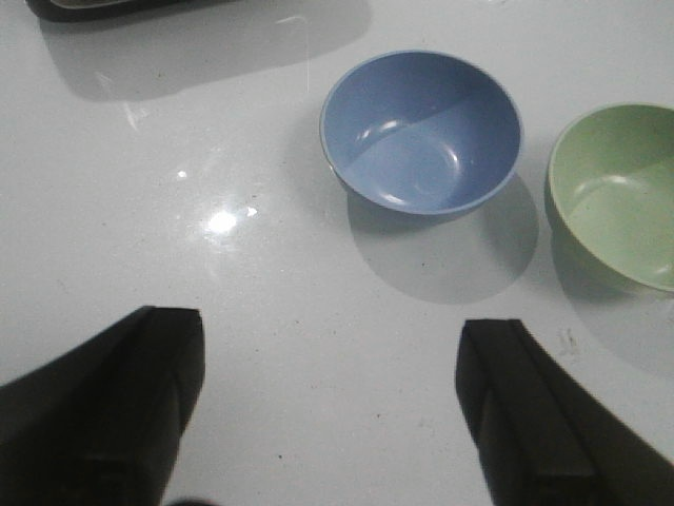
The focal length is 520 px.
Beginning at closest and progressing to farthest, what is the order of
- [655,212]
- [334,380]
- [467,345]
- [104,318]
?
[467,345] < [334,380] < [104,318] < [655,212]

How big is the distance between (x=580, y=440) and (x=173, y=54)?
18.12 inches

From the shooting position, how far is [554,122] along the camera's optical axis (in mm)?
413

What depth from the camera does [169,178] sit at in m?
0.399

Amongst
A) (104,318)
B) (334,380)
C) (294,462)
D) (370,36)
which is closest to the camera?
(294,462)

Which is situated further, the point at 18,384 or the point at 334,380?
the point at 334,380

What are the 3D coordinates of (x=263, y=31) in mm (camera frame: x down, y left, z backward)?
(-179, 67, -468)

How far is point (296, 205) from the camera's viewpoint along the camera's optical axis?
38.6 cm

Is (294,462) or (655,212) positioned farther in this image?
(655,212)

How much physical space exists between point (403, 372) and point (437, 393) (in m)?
0.024

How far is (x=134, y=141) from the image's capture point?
41.5 centimetres

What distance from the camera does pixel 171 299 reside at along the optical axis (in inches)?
13.94

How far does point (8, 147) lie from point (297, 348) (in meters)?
0.287

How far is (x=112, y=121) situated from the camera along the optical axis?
425 millimetres

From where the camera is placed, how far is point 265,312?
1.144 ft

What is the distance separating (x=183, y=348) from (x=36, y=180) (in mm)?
370

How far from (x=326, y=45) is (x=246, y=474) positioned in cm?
34.5

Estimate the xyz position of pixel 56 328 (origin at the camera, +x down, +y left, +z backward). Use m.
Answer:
(0.066, 0.188, -0.347)

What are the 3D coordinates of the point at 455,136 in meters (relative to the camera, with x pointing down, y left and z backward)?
(-0.071, -0.090, -0.396)

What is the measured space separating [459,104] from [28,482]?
371mm

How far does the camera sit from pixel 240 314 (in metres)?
0.348

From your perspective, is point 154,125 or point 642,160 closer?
point 642,160

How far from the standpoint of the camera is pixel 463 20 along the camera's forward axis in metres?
0.468
